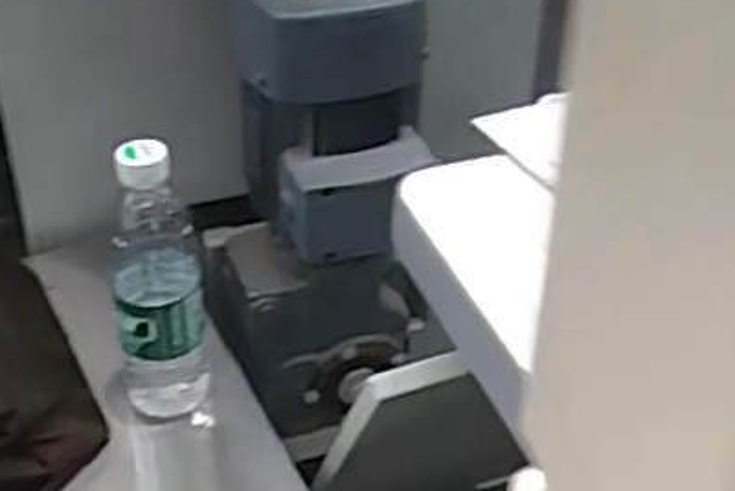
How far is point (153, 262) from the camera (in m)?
0.76
